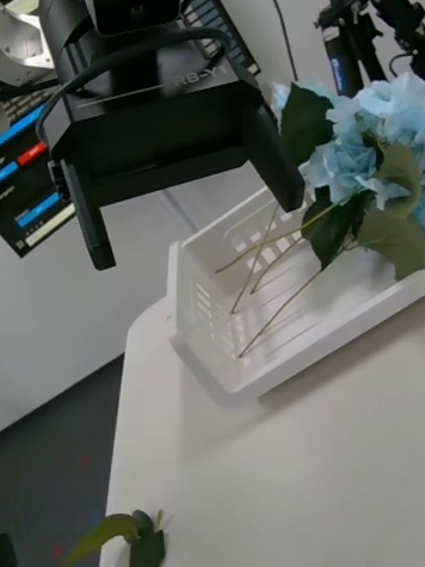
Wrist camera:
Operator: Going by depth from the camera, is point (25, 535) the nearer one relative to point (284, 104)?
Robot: Nope
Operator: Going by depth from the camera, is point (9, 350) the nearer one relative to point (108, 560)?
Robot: Nope
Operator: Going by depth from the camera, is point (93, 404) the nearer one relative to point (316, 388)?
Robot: Nope
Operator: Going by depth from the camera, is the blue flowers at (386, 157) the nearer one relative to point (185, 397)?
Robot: Yep
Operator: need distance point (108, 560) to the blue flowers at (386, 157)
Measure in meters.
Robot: 0.479 meters
